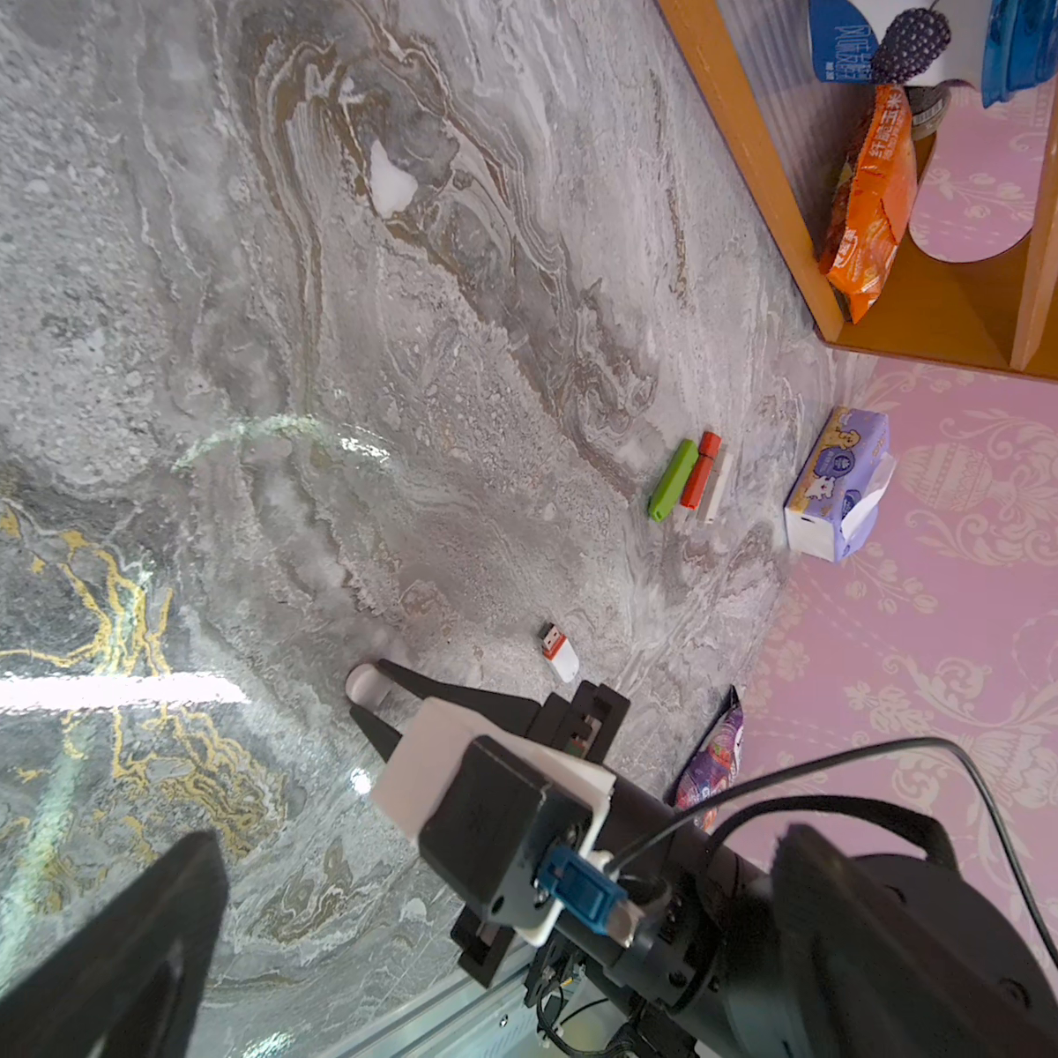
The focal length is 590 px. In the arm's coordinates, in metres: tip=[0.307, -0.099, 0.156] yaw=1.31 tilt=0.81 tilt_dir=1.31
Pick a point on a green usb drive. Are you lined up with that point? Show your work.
Green usb drive: at (680, 468)
Going straight down, the gripper lands at: (165, 541)
Error right in the image ≈ 0.322 m
Error up in the image ≈ -0.070 m, after correcting for the viewing angle (in raw pixels, the point is above the landing spot)
Image right, in the arm's axes = (cos(yaw), sin(yaw)) = (cos(1.31), sin(1.31)) = (0.258, 0.966)
Image up, in the arm's axes = (-sin(yaw), cos(yaw)) = (-0.966, 0.258)
Move = error right × image right + error up × image up = 0.322 × (0.258, 0.966) + (-0.070) × (-0.966, 0.258) = (0.151, 0.293) m
New position = tip + move = (0.307, -0.099) + (0.151, 0.293) = (0.458, 0.194) m
Distance to move = √(0.151² + 0.293²) = 0.330 m
Lined up (within 0.02 m)? 0.330 ≥ 0.02, so no
